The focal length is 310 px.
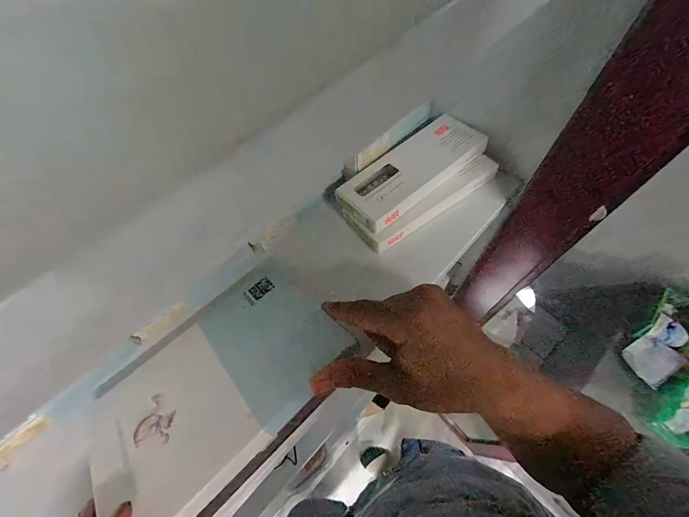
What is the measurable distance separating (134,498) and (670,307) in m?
1.236

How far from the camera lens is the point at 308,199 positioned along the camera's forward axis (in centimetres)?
37.4

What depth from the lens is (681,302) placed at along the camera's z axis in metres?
0.887

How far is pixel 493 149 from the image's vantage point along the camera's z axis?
1.202 feet

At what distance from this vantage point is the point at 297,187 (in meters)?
0.370

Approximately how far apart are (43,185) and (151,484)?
25.0 centimetres

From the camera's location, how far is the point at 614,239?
0.908 metres

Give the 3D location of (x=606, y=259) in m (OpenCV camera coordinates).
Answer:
(0.822, 0.002, 0.974)

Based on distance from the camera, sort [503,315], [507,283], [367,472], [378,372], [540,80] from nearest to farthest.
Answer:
[378,372] → [540,80] → [507,283] → [367,472] → [503,315]

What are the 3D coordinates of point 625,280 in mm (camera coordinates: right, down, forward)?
(877, 70, 972)

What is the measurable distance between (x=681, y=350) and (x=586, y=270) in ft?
1.062

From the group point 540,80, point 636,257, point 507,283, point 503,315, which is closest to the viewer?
point 540,80

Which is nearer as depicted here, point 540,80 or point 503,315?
point 540,80

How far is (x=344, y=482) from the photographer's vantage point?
47.36 inches

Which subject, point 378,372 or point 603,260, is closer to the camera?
point 378,372

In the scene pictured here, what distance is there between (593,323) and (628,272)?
0.674 feet

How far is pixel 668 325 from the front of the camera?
82.2 cm

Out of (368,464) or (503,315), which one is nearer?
(368,464)

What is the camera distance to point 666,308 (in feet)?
2.811

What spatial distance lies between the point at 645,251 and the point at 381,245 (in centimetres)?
94.4

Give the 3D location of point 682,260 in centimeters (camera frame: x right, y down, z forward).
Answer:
(87.0, 0.4, 80.1)

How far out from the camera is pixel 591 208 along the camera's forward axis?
0.305 meters

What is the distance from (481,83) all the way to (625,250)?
2.922ft
